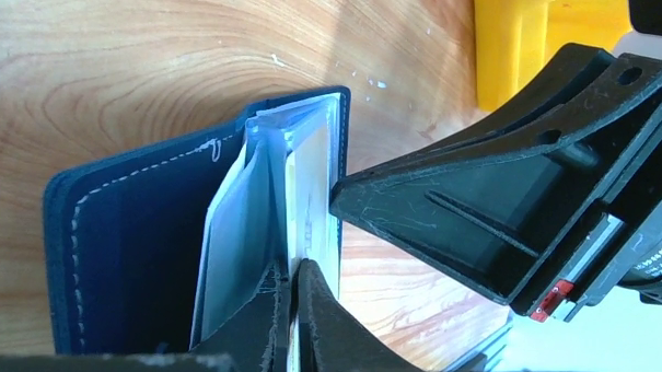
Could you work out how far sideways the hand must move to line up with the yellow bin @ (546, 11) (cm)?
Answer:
13.9 cm right
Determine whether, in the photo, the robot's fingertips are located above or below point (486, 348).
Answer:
above
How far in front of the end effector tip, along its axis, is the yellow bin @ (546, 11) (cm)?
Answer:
~17.1 cm
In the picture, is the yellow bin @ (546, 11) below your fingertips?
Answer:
no
